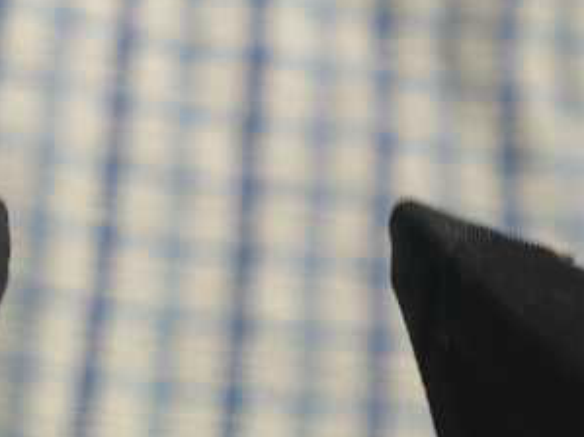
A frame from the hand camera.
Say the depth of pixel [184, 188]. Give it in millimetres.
242 millimetres
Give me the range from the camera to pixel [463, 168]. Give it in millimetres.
257 millimetres
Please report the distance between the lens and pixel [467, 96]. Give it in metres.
0.261 metres
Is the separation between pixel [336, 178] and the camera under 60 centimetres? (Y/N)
Y
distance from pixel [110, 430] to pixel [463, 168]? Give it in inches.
3.5 inches
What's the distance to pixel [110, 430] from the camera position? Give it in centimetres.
22.8 centimetres
